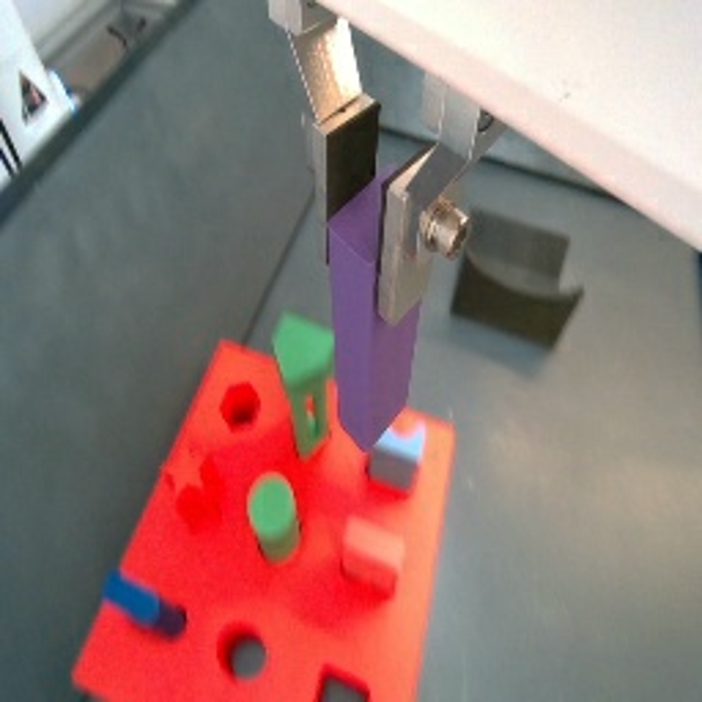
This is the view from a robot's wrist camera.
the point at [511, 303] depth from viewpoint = 45.9 cm
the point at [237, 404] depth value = 41.3 cm
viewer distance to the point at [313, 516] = 34.8 cm
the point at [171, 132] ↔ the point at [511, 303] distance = 38.0 cm
